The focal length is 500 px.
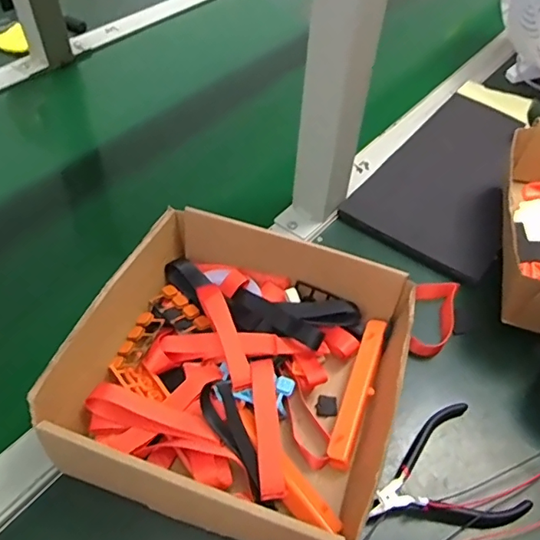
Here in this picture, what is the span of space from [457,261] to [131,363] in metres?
0.307

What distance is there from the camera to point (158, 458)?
330 millimetres

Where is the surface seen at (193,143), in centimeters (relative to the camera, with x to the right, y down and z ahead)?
(-10.4, -17.2, 70.0)

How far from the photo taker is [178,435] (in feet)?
1.090

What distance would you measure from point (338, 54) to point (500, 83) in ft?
1.454

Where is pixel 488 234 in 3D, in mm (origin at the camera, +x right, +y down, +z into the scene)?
(219, -36, 502)

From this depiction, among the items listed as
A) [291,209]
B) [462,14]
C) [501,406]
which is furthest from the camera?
[462,14]

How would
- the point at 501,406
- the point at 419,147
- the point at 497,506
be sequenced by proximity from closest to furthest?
the point at 497,506 < the point at 501,406 < the point at 419,147

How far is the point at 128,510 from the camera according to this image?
0.322 meters

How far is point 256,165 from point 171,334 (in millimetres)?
398

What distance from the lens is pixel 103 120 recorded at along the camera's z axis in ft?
2.499

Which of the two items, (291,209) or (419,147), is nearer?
(291,209)

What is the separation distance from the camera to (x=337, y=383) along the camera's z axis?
1.274 feet

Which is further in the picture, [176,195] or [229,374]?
[176,195]

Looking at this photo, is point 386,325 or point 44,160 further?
point 44,160

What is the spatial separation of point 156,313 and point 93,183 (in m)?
0.445

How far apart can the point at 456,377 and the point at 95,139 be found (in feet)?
1.973

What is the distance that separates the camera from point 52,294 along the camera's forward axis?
2.014ft

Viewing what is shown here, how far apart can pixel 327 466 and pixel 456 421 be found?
109mm

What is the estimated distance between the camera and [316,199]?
49.6 centimetres

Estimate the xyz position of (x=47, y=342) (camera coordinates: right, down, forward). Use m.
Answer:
(-0.246, 0.080, 0.561)

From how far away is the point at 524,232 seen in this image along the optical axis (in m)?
0.479

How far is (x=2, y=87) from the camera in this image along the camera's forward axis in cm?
65.8
